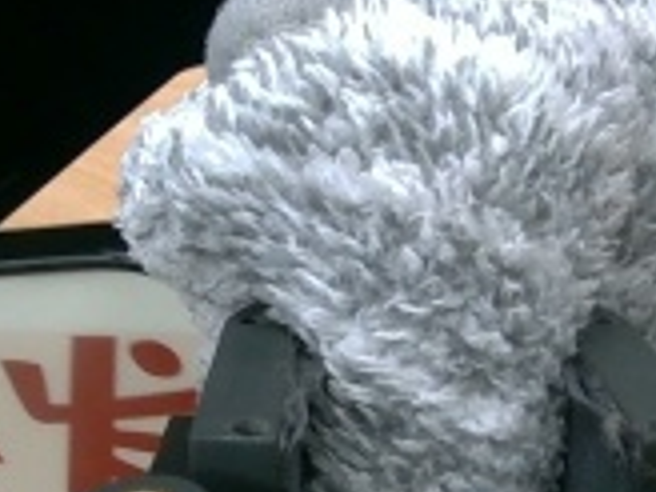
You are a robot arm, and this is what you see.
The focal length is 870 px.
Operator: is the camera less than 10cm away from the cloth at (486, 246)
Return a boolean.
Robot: True
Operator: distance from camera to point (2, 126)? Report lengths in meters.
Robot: Point (2, 126) sits about 1.356m away.
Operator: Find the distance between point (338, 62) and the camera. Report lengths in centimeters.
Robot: Maybe 8.5cm.
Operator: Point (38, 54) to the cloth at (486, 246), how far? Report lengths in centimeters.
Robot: Just about 137.5cm.
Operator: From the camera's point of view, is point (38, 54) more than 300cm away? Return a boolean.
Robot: False
